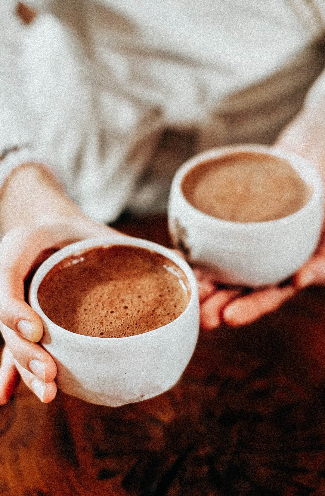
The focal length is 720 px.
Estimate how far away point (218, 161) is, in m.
0.537
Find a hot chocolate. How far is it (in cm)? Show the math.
Position in the image: (114, 291)
Opposite edges: (37, 294), (189, 288)
Span in the image = √((189 - 37)² + (294 - 288)²) = 152 px
Physical span ≈ 8.6 cm
Depth = focal length · physical span / span in the image = 720 · 8.6 / 152 = 40.7 cm
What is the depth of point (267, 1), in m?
0.606
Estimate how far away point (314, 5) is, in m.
0.600
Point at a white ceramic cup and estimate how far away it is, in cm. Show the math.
Position in the image: (120, 354)
Opposite edges: (44, 329), (190, 356)
Span in the image = √((190 - 44)² + (356 - 329)²) = 148 px
Physical span ≈ 7.7 cm
Depth = focal length · physical span / span in the image = 720 · 7.7 / 148 = 37.5 cm
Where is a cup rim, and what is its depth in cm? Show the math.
Position in the image: (107, 243)
Opposite edges: (30, 285), (192, 274)
Span in the image = √((192 - 30)² + (285 - 274)²) = 162 px
Physical span ≈ 9.5 cm
Depth = focal length · physical span / span in the image = 720 · 9.5 / 162 = 42.2 cm
